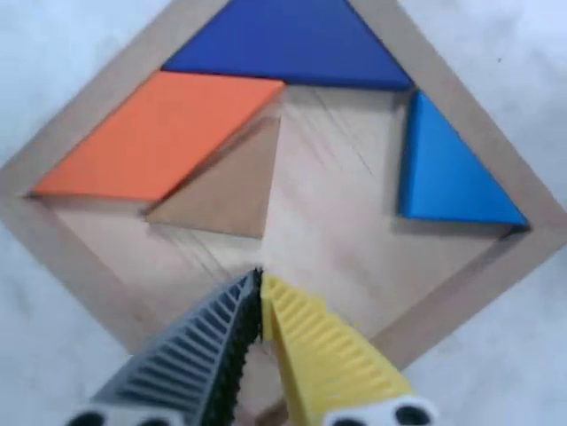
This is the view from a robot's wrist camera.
Range to the light blue triangle at pixel (446,168)? [cm]
~11.3 cm

How far does the camera sit from the dark blue large triangle at pixel (288,39)? [cm]
~11.1 cm

Estimate how far from the lens the orange parallelogram at pixel (159,133) is. [cm]
~11.5 cm

Determine the distance from the dark blue large triangle at pixel (288,39) to the orange parallelogram at pixel (159,133). [cm]
~4.5 cm

how about the tan triangle at pixel (225,183), is it farther than 27 cm from the camera
No

What depth would a depth sensor at the camera report for the spot at pixel (516,214)? [cm]
~11.4 cm

What's the camera's distance to the square wooden tray at pixel (85,267)? [cm]
~12.1 cm

